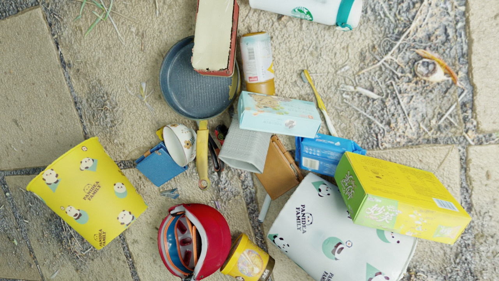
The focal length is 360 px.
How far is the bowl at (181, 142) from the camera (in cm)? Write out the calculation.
Opposite edges: (179, 123), (179, 166)
Actual size ≈ 10.8 cm
Apparent size = 166 - 123 = 43 px
Depth = focal length * actual size / apparent size = 360 * 10.8 / 43 = 90.4 cm
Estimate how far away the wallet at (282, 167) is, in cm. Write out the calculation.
Opposite edges: (270, 138), (299, 183)
Actual size ≈ 13.0 cm
Apparent size = sqrt((299 - 270)^2 + (183 - 138)^2) = 54 px
Depth = focal length * actual size / apparent size = 360 * 13.0 / 54 = 86.7 cm
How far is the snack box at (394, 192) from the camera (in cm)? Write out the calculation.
Opposite edges: (336, 183), (470, 217)
Actual size ≈ 27.0 cm
Apparent size = sqrt((470 - 336)^2 + (217 - 183)^2) = 138 px
Depth = focal length * actual size / apparent size = 360 * 27.0 / 138 = 70.4 cm
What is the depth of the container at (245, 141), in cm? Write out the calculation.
Opposite edges: (237, 114), (220, 159)
Actual size ≈ 11.1 cm
Apparent size = sqrt((237 - 220)^2 + (159 - 114)^2) = 48 px
Depth = focal length * actual size / apparent size = 360 * 11.1 / 48 = 83.2 cm
